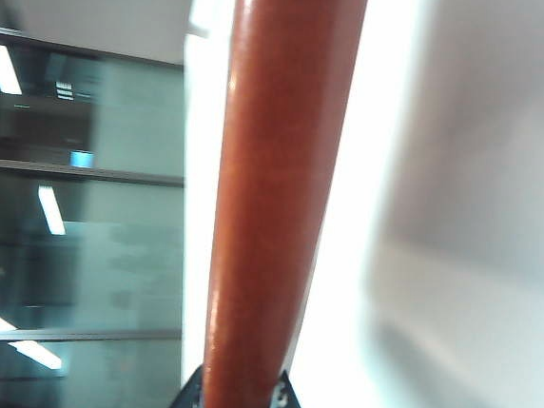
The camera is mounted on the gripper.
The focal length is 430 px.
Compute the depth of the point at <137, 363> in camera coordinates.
2777 millimeters

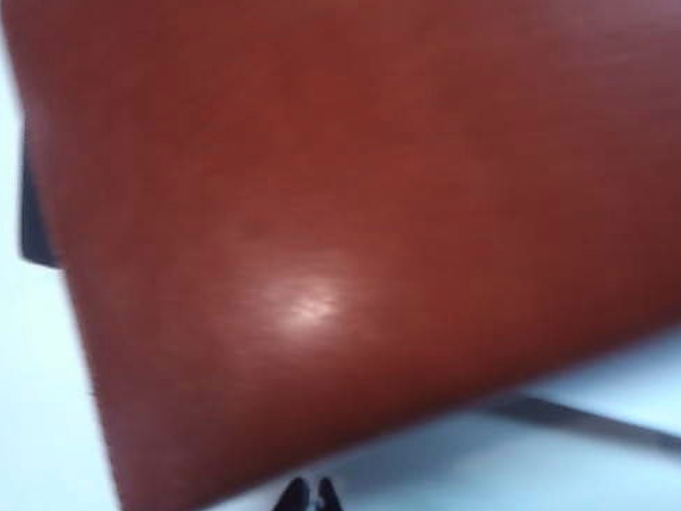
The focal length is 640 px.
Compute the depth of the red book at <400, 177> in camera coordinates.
89 millimeters

